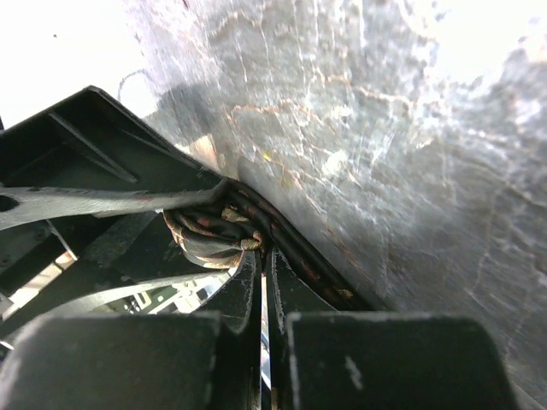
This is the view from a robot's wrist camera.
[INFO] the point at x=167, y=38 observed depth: 13 centimetres
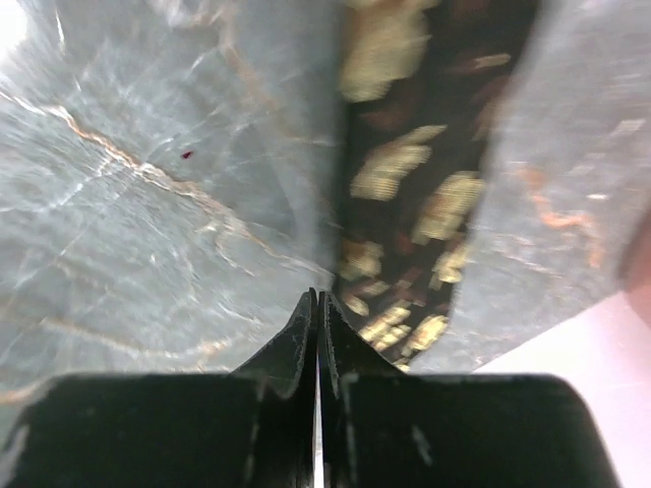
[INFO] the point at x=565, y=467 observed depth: 3 centimetres
